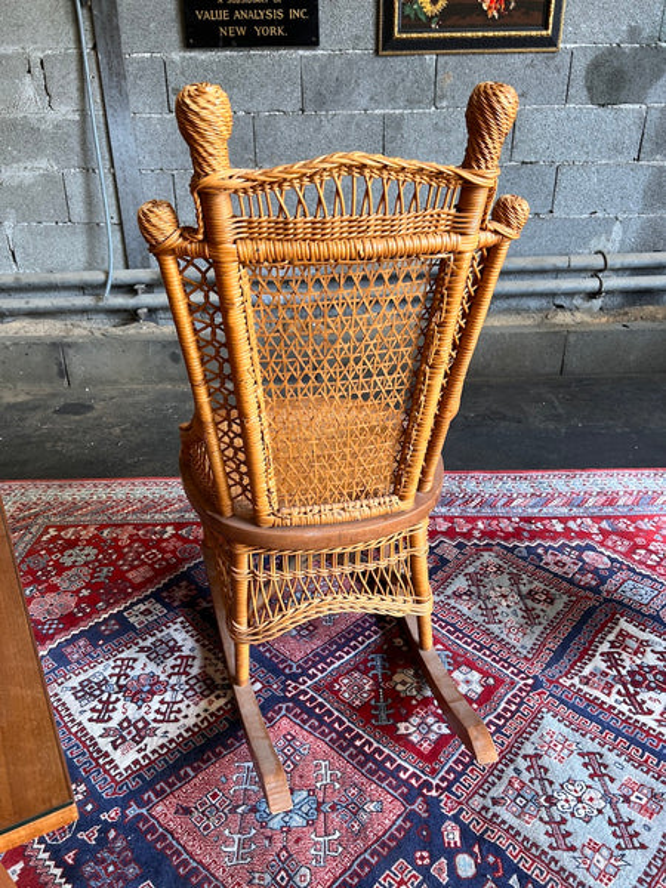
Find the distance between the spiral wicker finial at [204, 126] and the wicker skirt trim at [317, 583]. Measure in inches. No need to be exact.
Taking depth into account, the spiral wicker finial at [204, 126] and the wicker skirt trim at [317, 583] are 38 in apart.

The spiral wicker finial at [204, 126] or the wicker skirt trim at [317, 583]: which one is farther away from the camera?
In this photo, of the spiral wicker finial at [204, 126] and the wicker skirt trim at [317, 583], the more distant one is the wicker skirt trim.

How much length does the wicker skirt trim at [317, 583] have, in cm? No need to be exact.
Along its longest axis, the wicker skirt trim at [317, 583] measures 42 cm.

